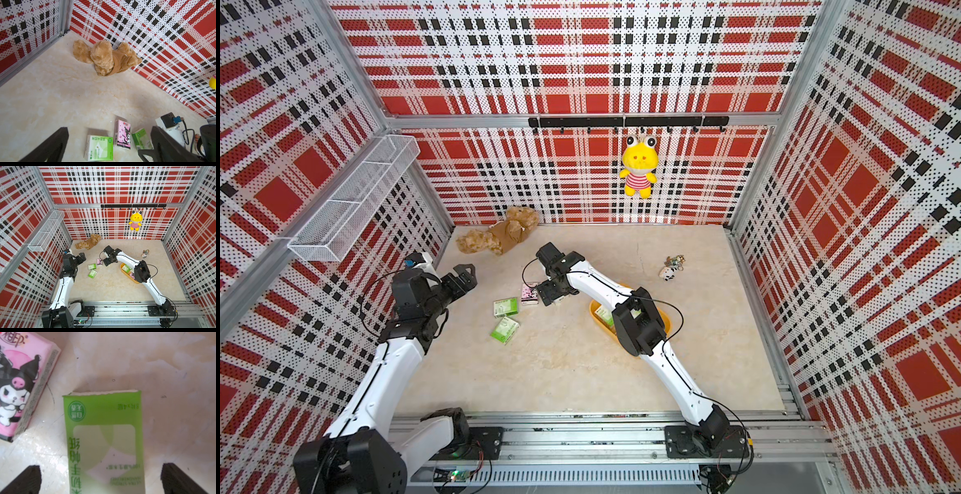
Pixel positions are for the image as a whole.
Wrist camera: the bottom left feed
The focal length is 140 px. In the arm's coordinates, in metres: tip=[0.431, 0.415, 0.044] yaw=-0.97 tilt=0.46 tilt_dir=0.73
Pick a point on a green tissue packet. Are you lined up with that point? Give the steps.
Green tissue packet: pixel (106, 437)
Spot straight below the gripper: (99, 477)
Error right in the image ≈ 0.004 m
Error up in the image ≈ 0.026 m
Image right, in the arm's axes = (cos(yaw), sin(yaw)) = (cos(-0.97), sin(-0.97)) = (0.565, -0.825)
Image up, in the arm's axes = (-sin(yaw), cos(yaw)) = (0.825, 0.565)
Move = error right × image right + error up × image up = 0.004 × (0.565, -0.825) + 0.026 × (0.825, 0.565) = (0.024, 0.011) m
Target = tip + move = (0.431, 0.415) + (0.024, 0.011) = (0.455, 0.426) m
Distance to move = √(0.024² + 0.011²) = 0.026 m
Lined up (within 0.02 m)? 0.026 ≥ 0.02, so no
